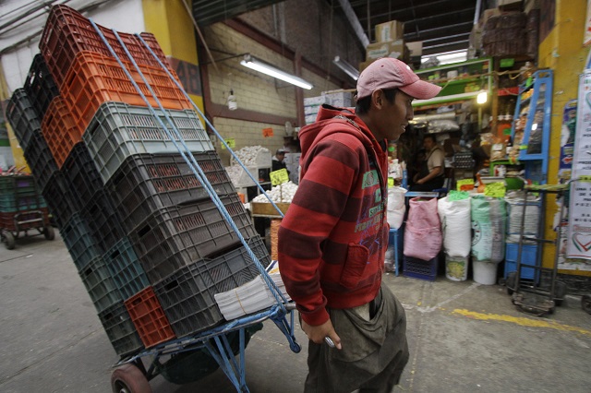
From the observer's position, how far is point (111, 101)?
5.72 ft

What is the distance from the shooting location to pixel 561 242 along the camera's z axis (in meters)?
3.30

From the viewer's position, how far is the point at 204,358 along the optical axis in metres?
2.01

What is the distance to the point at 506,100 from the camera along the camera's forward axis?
16.5 feet

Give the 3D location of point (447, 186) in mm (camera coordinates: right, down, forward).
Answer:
(3342, -213, 6535)

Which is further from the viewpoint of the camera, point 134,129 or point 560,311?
point 560,311

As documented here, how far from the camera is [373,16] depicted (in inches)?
578

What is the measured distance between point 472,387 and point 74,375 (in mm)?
3246

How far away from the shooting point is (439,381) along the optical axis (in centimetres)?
224

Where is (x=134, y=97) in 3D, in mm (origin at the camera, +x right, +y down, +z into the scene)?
(-1053, -648, 1940)

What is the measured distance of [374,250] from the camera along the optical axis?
4.40 ft

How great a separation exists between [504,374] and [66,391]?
11.4 ft

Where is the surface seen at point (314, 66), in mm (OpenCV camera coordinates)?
(832, -5702, 13055)

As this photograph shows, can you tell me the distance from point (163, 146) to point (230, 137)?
22.2ft

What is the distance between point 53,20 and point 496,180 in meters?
4.63

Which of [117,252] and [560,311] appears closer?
[117,252]

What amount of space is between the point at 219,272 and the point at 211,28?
786cm

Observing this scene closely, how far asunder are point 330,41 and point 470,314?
13.4 metres

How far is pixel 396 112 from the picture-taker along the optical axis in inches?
49.8

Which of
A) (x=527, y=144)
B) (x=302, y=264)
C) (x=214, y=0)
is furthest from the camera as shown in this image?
(x=214, y=0)

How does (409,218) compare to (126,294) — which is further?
(409,218)

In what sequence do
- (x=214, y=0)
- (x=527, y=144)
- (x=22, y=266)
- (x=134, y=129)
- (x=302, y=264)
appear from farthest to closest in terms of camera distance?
(x=214, y=0)
(x=22, y=266)
(x=527, y=144)
(x=134, y=129)
(x=302, y=264)

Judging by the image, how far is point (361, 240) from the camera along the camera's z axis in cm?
124
